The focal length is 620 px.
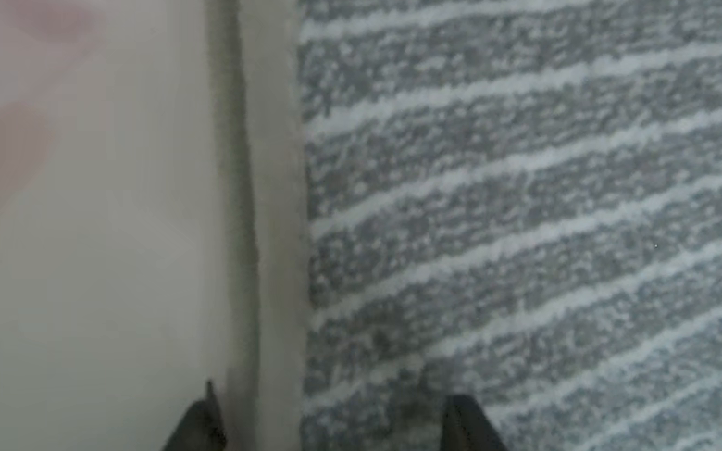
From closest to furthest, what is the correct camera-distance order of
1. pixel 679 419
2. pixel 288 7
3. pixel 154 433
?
pixel 288 7, pixel 154 433, pixel 679 419

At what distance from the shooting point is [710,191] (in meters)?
0.119

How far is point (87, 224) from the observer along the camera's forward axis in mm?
86

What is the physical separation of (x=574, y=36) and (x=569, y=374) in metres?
0.058

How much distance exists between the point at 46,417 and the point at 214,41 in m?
0.055

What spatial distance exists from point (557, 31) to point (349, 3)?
0.035m

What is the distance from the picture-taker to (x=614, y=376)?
12.7 centimetres

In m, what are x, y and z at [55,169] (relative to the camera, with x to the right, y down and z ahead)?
(-0.041, -0.007, 0.082)

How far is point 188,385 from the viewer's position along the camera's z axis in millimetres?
100

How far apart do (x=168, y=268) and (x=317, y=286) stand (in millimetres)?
22

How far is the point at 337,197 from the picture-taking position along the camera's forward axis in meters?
0.092

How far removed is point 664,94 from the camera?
4.21 inches

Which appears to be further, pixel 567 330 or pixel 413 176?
pixel 567 330

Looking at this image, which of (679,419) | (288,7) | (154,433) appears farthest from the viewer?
(679,419)

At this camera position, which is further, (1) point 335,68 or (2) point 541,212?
(2) point 541,212

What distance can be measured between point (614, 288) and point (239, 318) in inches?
2.62

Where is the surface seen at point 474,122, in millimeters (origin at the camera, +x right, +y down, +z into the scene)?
(17, -15, 95)

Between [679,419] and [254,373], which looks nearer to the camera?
[254,373]

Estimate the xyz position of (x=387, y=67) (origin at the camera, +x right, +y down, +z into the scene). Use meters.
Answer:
(0.004, -0.022, 0.088)

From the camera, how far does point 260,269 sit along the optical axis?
0.094m

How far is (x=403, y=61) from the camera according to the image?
0.088 metres

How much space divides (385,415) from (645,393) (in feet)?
0.183

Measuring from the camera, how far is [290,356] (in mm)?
98
